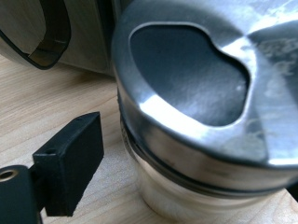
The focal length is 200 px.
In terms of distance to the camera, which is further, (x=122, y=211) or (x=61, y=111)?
(x=61, y=111)

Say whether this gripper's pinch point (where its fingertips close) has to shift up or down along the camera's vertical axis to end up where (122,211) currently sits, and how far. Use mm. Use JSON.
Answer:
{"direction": "down", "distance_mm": 50}

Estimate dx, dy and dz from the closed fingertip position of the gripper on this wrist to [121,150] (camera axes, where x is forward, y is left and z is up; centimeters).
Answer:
(2.5, 3.4, -1.8)

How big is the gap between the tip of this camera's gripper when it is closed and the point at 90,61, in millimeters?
73

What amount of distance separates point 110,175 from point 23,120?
0.246 feet

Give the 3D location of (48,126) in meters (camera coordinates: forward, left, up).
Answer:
(0.145, 0.070, -0.010)

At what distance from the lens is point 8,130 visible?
14.2cm

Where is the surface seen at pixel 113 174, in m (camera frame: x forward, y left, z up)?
(0.129, 0.023, -0.039)

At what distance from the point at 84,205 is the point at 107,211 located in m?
0.014

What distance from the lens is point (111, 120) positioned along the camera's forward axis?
14.8 cm

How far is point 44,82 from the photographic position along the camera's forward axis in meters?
0.164

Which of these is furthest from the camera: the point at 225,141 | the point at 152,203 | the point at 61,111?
the point at 61,111

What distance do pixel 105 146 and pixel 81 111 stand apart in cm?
3.3

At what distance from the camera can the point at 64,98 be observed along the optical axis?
0.516ft

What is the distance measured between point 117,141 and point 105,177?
0.082 ft

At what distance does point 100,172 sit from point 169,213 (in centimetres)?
5.0

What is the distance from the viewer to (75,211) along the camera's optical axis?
117 millimetres

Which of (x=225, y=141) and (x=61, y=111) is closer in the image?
(x=225, y=141)

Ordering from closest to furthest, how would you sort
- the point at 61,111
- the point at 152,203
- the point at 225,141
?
the point at 225,141 < the point at 152,203 < the point at 61,111

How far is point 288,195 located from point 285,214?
0.038 ft

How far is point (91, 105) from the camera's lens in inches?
6.06

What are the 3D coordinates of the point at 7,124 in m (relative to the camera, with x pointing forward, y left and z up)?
(0.145, 0.097, -0.009)

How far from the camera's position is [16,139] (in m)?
0.139

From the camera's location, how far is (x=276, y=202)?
11.9 cm

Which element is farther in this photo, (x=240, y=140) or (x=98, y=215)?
(x=98, y=215)

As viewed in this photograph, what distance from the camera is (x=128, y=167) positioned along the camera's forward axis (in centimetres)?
13.2

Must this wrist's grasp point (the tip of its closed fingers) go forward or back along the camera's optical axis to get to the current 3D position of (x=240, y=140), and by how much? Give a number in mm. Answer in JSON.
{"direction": "back", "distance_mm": 61}
